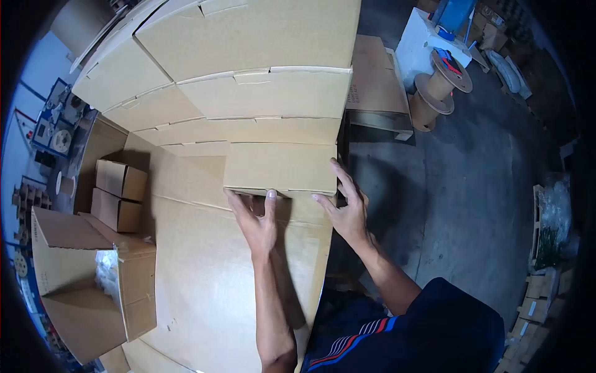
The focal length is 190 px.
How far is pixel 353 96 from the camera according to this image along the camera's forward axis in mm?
1010

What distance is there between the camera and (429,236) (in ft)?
3.666

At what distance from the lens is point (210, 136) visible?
14.77 inches

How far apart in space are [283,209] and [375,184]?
0.959 m

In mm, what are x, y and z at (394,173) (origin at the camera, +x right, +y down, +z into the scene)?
(714, -94, 1216)

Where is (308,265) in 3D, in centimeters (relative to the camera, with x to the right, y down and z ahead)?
(3.4, 17.4, 40.1)

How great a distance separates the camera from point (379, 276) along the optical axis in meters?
0.328

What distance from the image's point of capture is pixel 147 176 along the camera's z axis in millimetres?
479

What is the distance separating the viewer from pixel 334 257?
4.388 ft

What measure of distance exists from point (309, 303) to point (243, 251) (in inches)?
7.81

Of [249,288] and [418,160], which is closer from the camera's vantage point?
[249,288]

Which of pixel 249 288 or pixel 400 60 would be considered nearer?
pixel 249 288

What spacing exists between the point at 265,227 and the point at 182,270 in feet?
1.002

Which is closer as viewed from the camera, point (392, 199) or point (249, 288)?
point (249, 288)

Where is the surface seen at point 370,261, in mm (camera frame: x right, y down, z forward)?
(153, 149, 341)

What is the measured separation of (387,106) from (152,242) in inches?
52.35

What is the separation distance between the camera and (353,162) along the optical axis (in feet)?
4.118

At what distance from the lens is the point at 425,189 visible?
117.4 cm

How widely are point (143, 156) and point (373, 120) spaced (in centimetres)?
120.4

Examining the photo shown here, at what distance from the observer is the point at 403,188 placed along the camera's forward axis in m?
1.186

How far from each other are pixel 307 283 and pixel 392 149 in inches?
47.40
